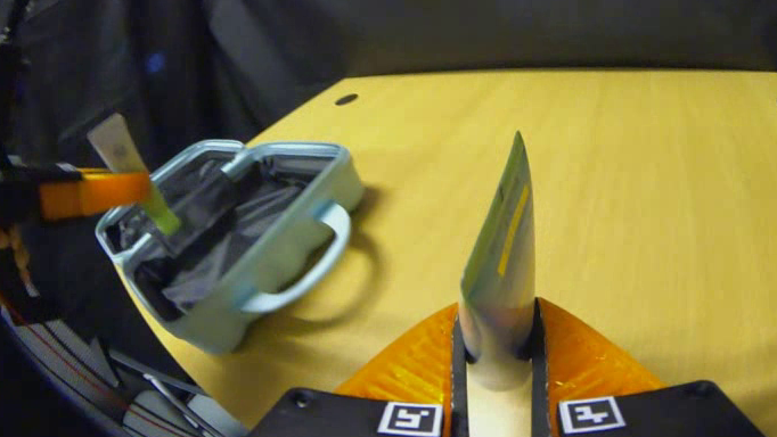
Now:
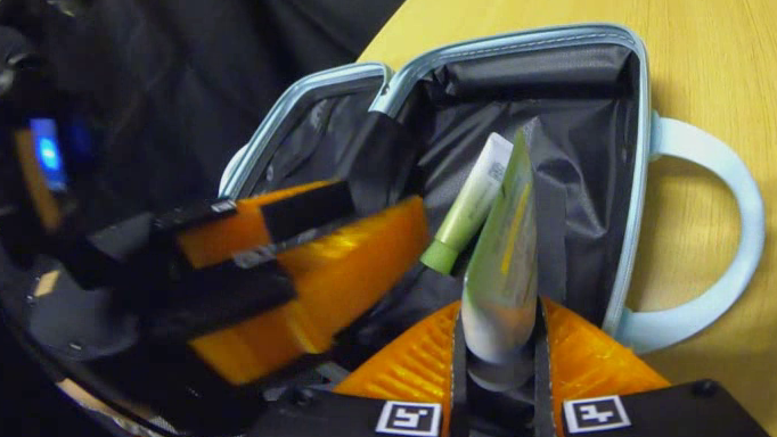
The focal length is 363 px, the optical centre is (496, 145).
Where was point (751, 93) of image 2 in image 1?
[444, 205]
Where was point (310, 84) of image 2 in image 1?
[209, 146]
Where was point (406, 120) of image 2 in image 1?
[238, 181]
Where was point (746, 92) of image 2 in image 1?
[441, 204]
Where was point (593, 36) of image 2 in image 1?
[332, 150]
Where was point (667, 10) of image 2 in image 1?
[438, 139]
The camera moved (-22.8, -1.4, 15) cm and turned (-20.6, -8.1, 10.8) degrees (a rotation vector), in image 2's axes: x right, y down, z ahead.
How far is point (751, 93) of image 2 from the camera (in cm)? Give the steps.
Match in image 1: (444, 205)
Lens distortion: too large to triangulate
Depth: about 26.5 cm
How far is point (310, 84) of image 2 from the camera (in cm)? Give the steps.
Match in image 1: (209, 146)
Lens distortion: too large to triangulate
Depth: about 42.5 cm
